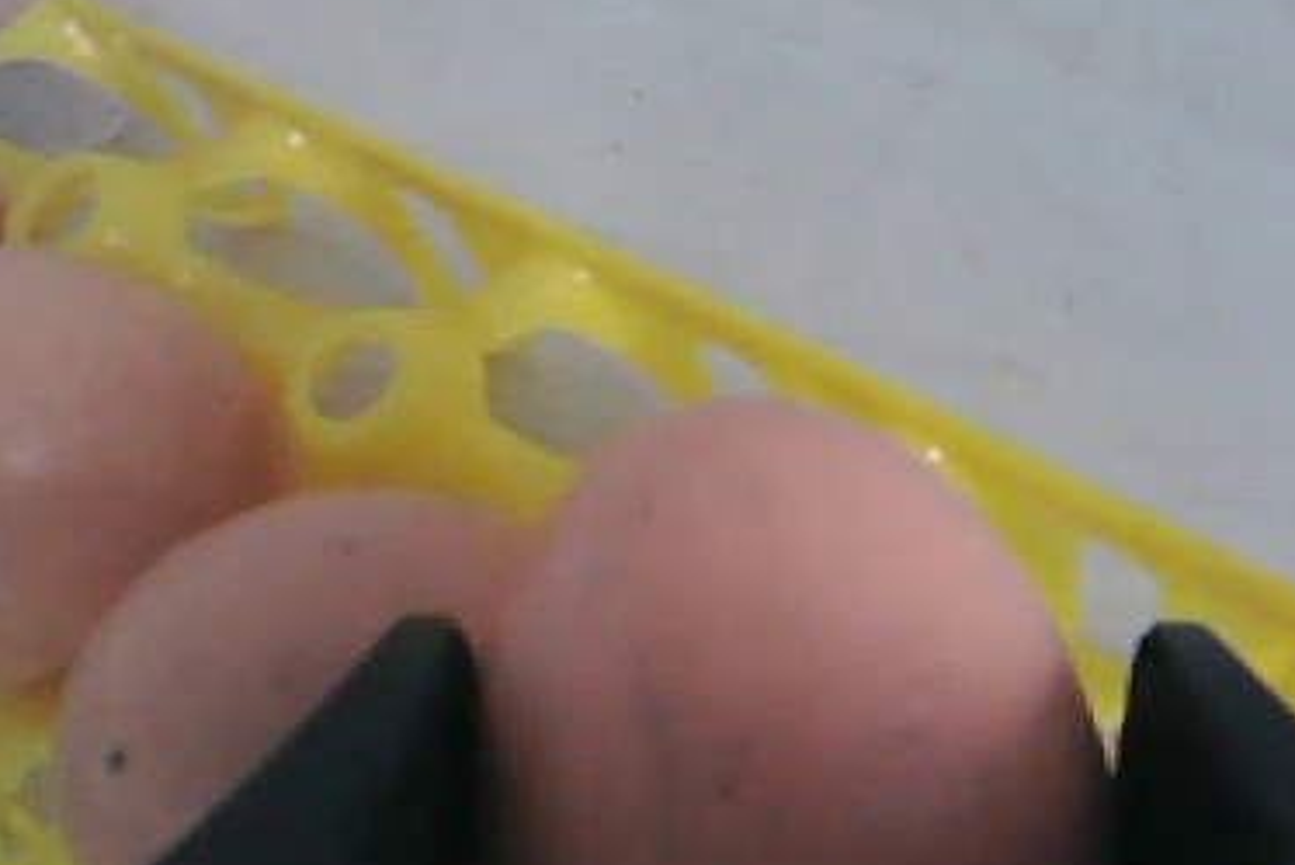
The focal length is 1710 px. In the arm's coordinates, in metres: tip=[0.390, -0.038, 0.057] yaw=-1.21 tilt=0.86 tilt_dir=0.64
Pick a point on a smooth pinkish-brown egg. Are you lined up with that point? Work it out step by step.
Smooth pinkish-brown egg: pixel (786, 536)
Where the gripper would land if lowered vertically: (808, 746)
Gap right in the image ≈ 0.004 m
Gap up in the image ≈ 0.009 m
Image right, in the arm's axes = (cos(yaw), sin(yaw)) = (cos(-1.21), sin(-1.21)) = (0.353, -0.936)
Image up, in the arm's axes = (-sin(yaw), cos(yaw)) = (0.936, 0.353)
Move = gap right × image right + gap up × image up = 0.004 × (0.353, -0.936) + 0.009 × (0.936, 0.353) = (0.010, -0.001) m
Target = tip + move = (0.390, -0.038) + (0.010, -0.001) = (0.400, -0.039) m
Distance to move = √(0.010² + (-0.001)²) = 0.010 m
Lined up (within 0.02 m)? 0.010 < 0.02, so yes
